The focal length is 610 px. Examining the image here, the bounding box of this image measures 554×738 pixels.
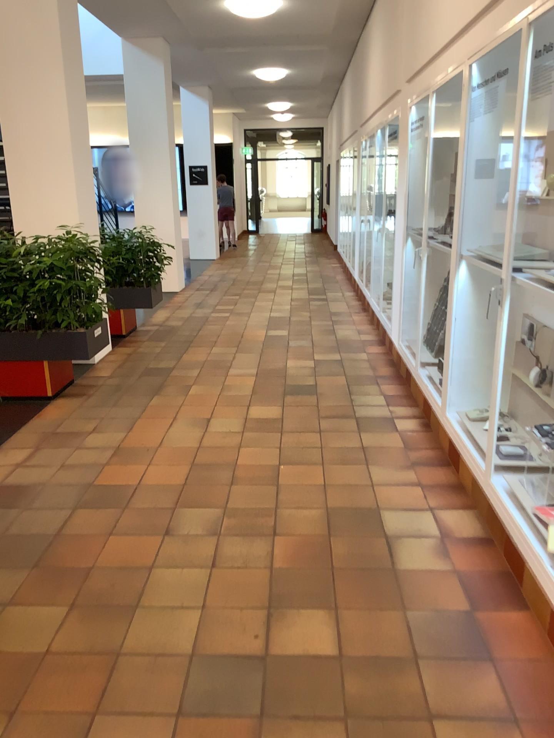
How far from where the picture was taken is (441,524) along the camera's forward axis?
2.87 metres

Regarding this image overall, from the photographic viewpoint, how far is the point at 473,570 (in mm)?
2529

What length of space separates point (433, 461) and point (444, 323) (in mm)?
897

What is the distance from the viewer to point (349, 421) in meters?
4.12

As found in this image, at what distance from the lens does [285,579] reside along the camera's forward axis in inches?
97.7

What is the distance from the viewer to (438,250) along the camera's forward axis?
3982 mm

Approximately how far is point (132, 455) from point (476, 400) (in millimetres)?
2038

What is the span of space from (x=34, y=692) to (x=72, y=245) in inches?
130

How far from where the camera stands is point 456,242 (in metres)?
3.53

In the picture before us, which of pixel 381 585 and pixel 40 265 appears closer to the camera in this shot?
pixel 381 585

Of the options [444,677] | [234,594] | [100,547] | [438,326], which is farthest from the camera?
[438,326]

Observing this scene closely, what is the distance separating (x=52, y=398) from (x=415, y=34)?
3690 millimetres

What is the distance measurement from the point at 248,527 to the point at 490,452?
1.31 m

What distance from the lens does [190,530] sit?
2.85 m

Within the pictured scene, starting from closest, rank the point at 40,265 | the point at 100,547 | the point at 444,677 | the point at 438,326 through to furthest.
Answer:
the point at 444,677 → the point at 100,547 → the point at 438,326 → the point at 40,265

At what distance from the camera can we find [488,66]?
10.3 ft

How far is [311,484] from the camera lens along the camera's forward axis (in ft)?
10.7

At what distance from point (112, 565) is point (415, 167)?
3331 mm

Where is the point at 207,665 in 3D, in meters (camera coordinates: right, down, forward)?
(-0.23, 1.02, 2.04)

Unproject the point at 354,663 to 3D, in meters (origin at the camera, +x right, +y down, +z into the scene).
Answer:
(0.26, 1.01, 2.04)

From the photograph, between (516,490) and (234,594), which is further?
(516,490)

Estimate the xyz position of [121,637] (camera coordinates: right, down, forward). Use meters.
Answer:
(-0.55, 0.98, 2.17)

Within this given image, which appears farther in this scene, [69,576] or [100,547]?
[100,547]
